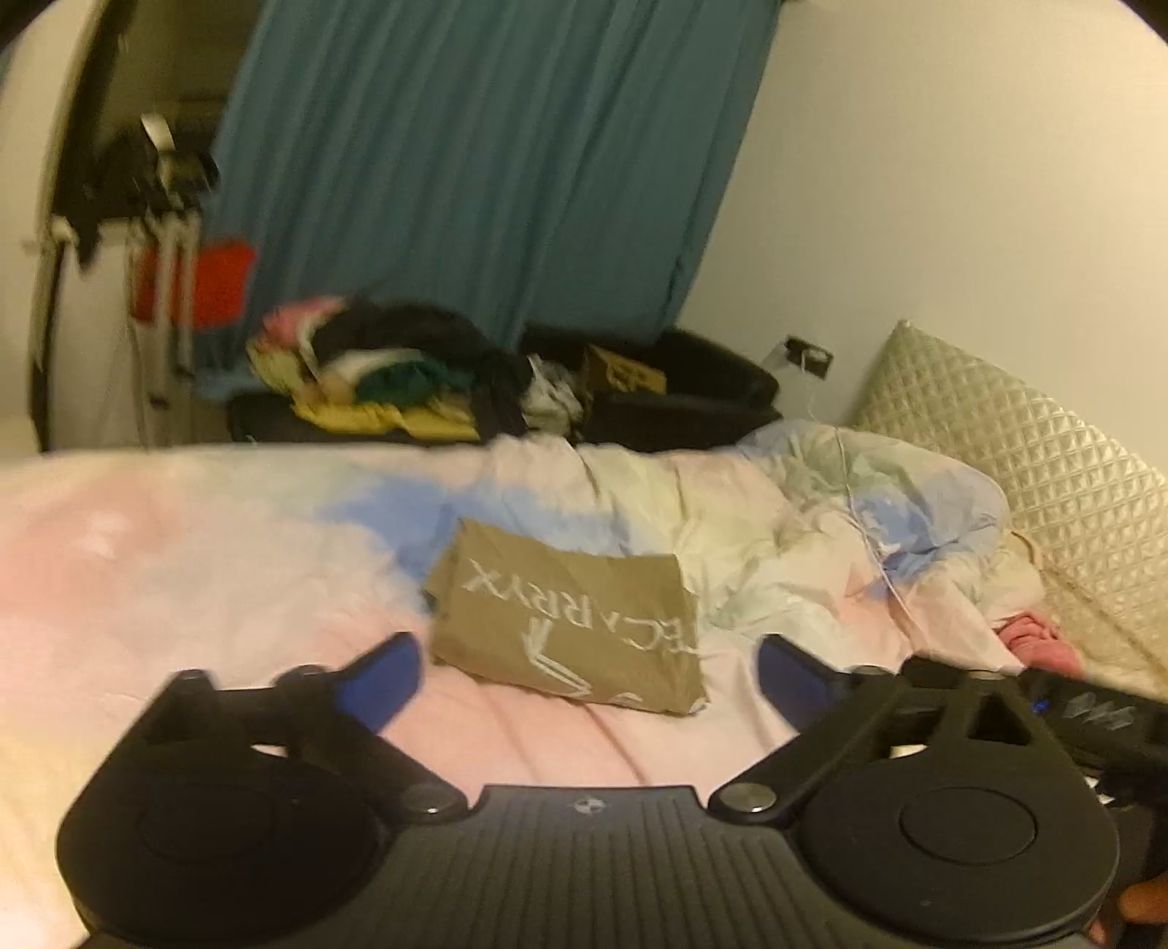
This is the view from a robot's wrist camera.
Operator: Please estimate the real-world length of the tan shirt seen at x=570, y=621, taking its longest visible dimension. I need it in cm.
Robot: 30.8 centimeters
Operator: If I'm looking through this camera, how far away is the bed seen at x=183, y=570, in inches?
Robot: 18.7 inches
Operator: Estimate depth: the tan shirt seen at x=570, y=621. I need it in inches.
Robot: 22.0 inches
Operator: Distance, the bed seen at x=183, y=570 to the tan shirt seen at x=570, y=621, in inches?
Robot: 17.2 inches
